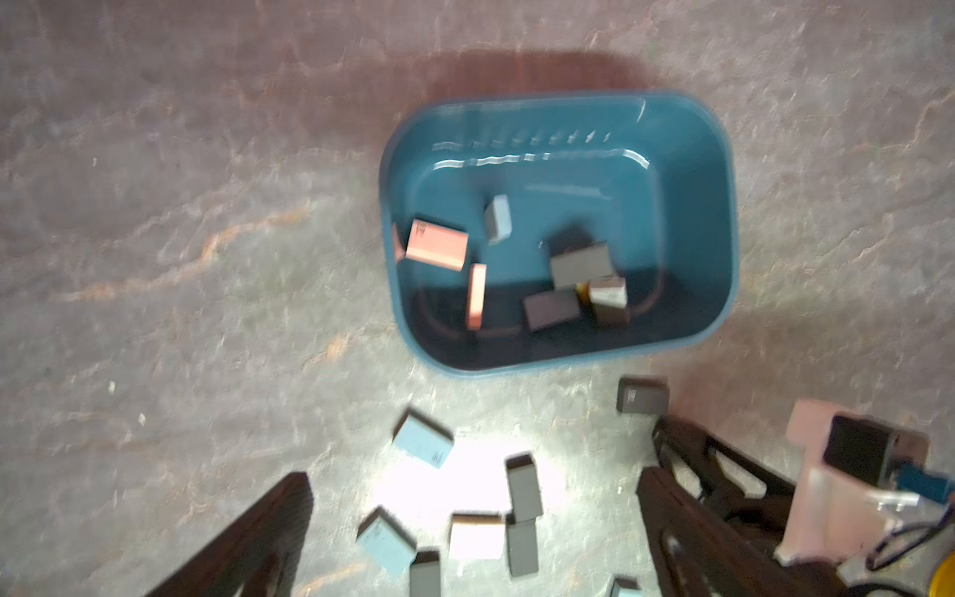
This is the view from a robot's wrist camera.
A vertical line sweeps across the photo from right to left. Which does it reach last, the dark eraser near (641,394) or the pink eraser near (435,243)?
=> The pink eraser.
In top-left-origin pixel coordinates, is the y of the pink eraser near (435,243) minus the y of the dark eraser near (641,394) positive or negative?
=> Negative.
